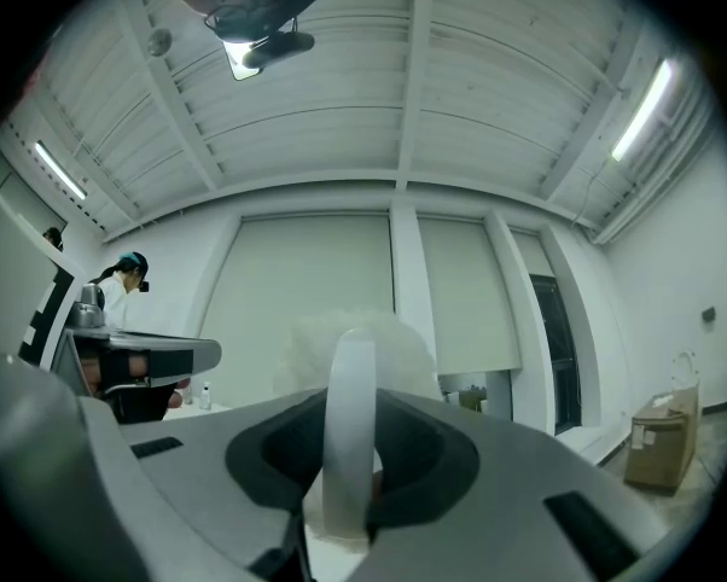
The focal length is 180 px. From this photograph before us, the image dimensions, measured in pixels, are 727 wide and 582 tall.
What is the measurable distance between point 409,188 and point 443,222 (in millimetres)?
476

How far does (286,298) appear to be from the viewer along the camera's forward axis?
1325 millimetres

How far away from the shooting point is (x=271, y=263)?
1467 millimetres

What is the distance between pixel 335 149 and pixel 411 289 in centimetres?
141.9

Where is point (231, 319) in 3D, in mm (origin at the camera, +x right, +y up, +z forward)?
(-1045, -217, 1237)

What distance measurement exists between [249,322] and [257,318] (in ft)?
0.26

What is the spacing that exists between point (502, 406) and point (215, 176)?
136.64 inches

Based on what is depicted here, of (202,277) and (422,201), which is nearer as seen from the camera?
(202,277)

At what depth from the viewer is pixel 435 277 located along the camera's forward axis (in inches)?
55.91

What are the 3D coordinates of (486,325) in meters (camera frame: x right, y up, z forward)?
(0.947, -0.258, 1.241)

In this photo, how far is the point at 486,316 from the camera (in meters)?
1.27

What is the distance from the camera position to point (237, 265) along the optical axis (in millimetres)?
1462

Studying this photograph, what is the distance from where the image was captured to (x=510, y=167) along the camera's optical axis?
1.39 m

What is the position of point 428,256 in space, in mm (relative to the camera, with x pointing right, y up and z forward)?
(555, 298, 1510)

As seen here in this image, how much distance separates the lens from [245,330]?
120.4 centimetres

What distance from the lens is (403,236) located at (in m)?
1.41

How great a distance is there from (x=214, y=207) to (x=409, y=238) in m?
2.12

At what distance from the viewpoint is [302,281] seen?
1.39 m

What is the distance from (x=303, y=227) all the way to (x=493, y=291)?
1.81 meters

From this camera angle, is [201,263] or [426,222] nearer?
[201,263]
